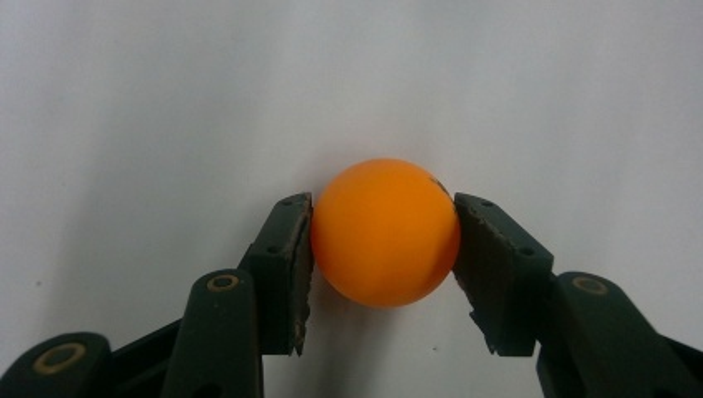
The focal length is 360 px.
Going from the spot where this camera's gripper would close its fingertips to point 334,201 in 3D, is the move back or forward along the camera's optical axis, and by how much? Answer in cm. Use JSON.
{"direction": "back", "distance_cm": 3.0}

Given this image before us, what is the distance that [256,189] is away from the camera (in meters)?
0.119

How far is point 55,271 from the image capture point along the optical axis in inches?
4.44

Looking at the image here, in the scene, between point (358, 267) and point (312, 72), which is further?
point (312, 72)

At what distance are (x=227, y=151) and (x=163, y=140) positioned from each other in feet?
0.068

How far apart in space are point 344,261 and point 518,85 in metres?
0.095

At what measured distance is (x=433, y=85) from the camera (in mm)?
125

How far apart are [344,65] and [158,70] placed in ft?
0.199

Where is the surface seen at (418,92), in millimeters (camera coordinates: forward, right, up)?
(125, 23, 37)

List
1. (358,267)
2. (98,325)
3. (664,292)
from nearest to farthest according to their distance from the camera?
(358,267), (98,325), (664,292)

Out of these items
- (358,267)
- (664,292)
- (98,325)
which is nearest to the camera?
(358,267)

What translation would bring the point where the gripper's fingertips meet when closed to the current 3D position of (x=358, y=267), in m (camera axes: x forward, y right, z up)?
(-0.034, -0.008, -0.008)

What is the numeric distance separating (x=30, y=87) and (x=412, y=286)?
0.428 ft

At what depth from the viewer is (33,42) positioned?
0.369ft

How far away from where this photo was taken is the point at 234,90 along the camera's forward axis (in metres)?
0.119

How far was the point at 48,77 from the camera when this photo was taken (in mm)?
113

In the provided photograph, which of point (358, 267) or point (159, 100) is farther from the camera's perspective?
point (159, 100)

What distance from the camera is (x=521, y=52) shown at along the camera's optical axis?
0.128 meters

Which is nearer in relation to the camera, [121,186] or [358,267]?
[358,267]

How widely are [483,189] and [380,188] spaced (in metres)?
0.060

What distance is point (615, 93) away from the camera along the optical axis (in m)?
0.132

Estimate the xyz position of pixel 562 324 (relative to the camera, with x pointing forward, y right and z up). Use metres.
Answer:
(0.061, 0.036, -0.021)

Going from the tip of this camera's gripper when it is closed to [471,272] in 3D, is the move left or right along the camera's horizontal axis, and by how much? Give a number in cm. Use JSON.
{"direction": "right", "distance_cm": 1.9}

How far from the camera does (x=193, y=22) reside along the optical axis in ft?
0.385

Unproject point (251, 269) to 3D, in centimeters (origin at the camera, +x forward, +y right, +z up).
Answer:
(7.0, -2.0, -1.4)

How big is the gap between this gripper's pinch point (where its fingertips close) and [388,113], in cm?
3.9

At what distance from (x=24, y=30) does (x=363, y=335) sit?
0.146 meters
